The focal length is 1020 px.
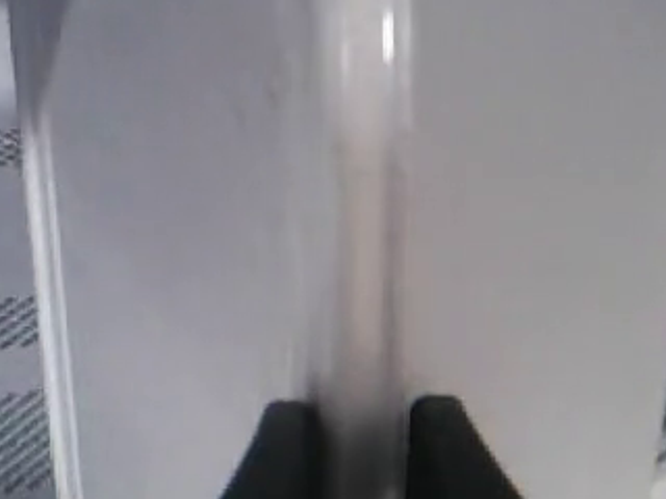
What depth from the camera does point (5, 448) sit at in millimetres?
334

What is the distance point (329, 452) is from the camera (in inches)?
4.57

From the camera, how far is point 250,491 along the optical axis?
0.096m

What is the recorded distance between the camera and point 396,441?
11.8 cm
